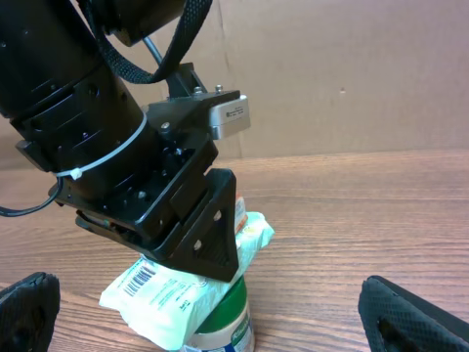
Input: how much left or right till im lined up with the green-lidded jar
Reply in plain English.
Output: Close to 1.0 centimeters right.
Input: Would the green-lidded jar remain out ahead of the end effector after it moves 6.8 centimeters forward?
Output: yes
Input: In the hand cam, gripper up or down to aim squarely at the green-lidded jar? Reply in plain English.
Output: Nudge it down.
